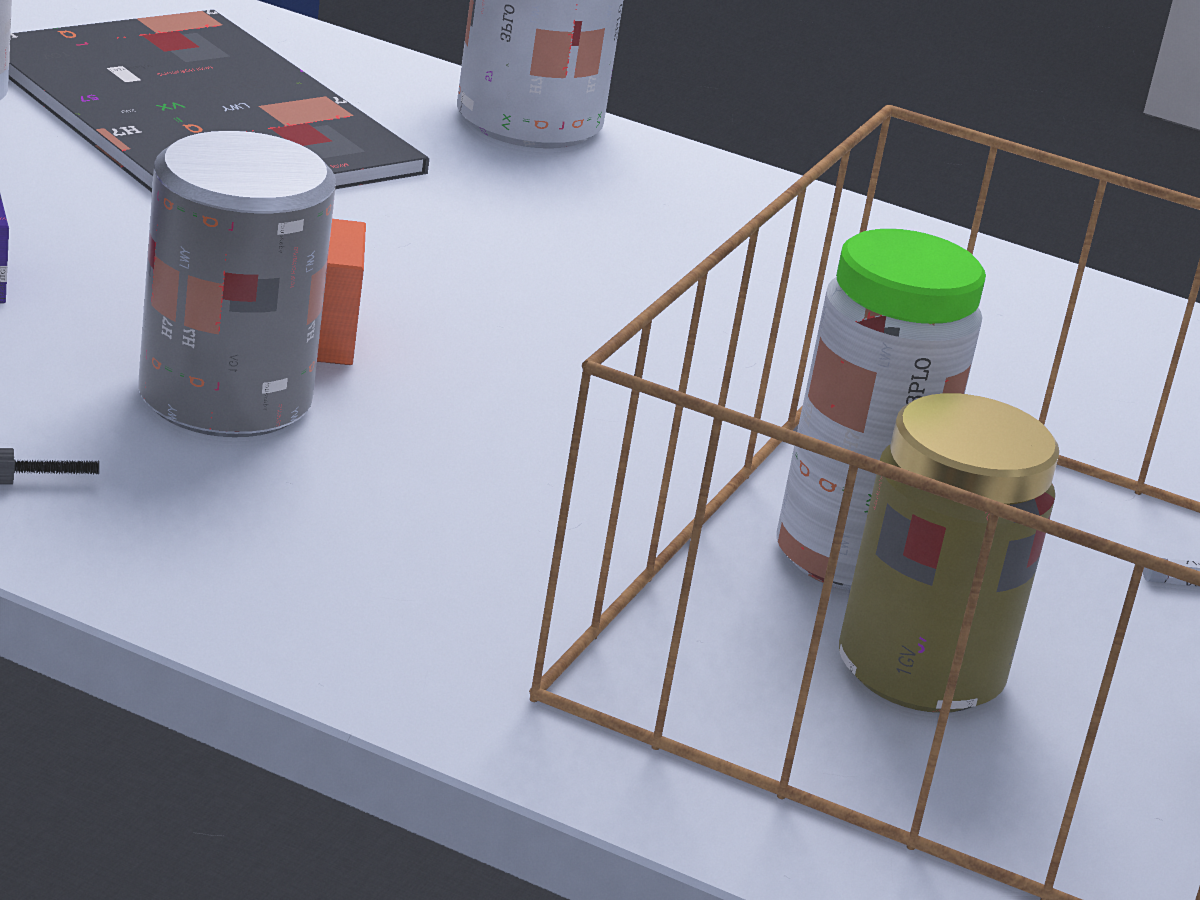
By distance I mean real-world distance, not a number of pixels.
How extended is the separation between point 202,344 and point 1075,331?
0.465m

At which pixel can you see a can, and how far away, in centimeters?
[235, 282], 109.5 centimeters

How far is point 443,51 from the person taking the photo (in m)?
3.978

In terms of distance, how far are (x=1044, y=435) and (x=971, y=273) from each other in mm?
80

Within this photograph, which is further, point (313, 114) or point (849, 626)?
point (313, 114)

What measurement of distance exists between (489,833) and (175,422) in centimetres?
27.1

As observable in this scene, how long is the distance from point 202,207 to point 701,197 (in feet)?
1.336

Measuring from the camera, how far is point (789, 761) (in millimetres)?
959

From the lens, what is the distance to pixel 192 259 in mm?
1093

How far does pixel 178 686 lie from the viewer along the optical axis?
0.988m

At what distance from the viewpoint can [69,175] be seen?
1337 mm

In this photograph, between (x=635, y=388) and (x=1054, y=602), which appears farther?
(x=1054, y=602)

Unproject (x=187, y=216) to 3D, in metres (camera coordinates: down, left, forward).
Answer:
(-0.093, 0.165, 1.086)

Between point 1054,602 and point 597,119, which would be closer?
point 1054,602

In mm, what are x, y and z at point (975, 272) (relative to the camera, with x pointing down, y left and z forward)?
(-69, -145, 1052)

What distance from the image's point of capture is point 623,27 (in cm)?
417.8

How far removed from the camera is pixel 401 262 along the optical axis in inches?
51.40

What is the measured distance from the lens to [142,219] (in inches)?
51.38
